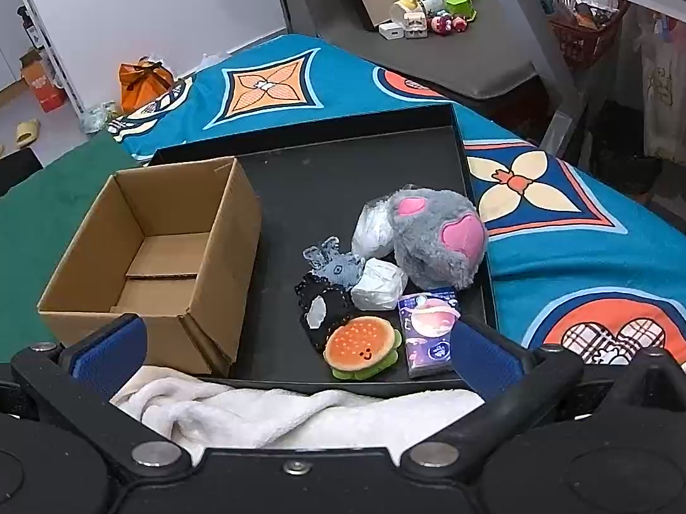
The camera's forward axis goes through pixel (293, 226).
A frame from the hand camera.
Question: Using the camera axes x right, y down, z forward, what are the x, y, z coordinates of the burger toy in centimetres?
Answer: (4.9, 11.0, 35.4)

Question: Where would the tissue pack be in the camera's coordinate system (x right, y down, z forward)? Give x, y, z in centimetres.
Answer: (10.8, 10.1, 35.8)

